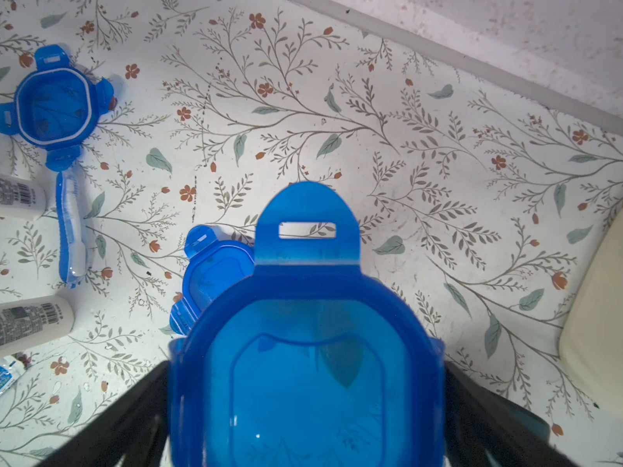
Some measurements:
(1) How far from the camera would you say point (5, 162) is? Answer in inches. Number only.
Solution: 10.6
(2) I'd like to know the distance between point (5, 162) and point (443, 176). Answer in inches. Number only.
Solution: 18.3
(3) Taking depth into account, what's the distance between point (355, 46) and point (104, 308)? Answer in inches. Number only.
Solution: 14.7
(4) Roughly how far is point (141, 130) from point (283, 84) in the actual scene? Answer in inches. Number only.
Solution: 6.3
